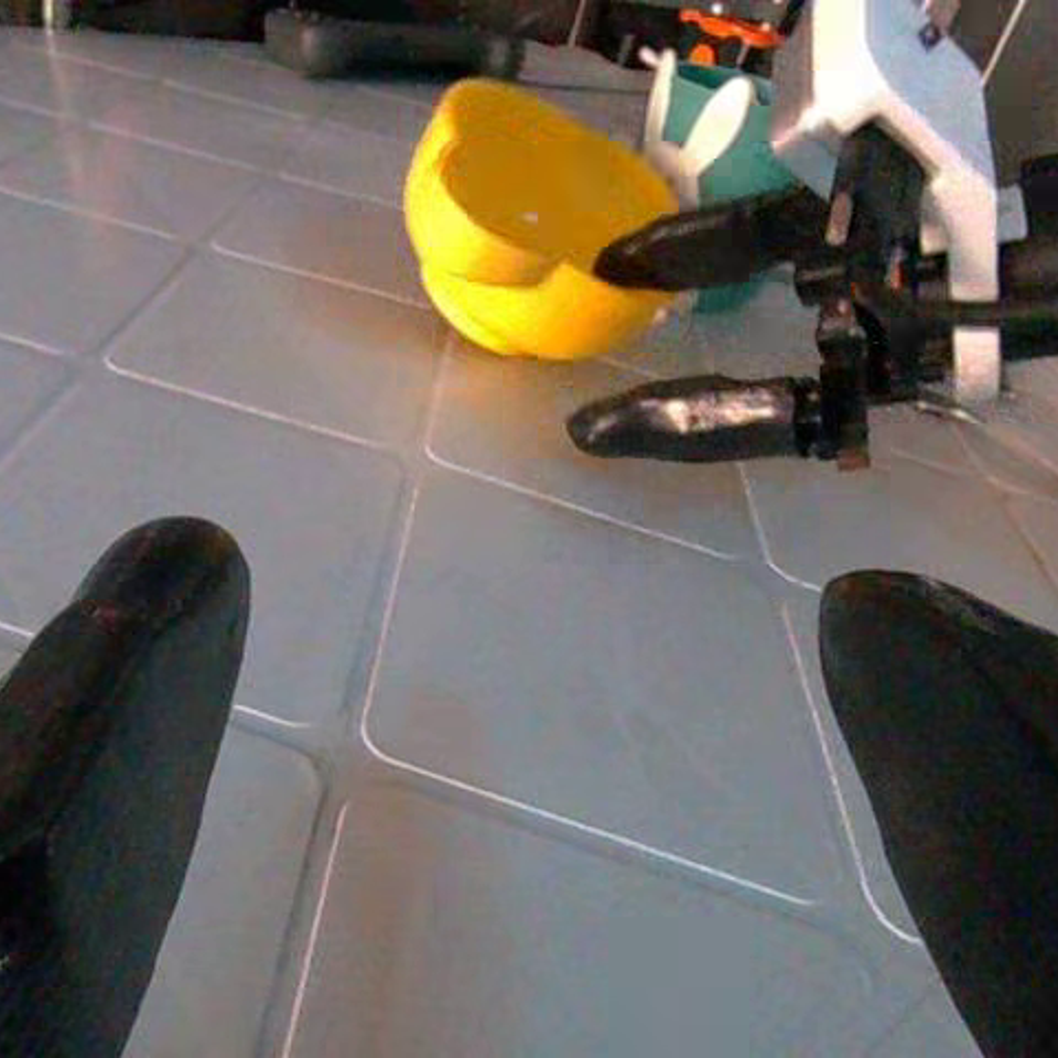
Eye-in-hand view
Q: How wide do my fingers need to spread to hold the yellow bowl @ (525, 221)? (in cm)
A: 9.6
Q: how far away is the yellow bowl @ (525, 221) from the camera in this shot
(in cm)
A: 32.2
